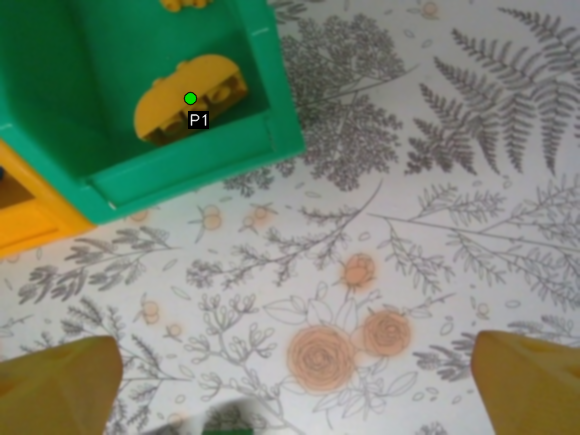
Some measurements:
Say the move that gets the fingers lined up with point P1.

Left by 2.1 inches, up by 2.0 inches

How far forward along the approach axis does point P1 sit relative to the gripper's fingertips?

4.9 inches

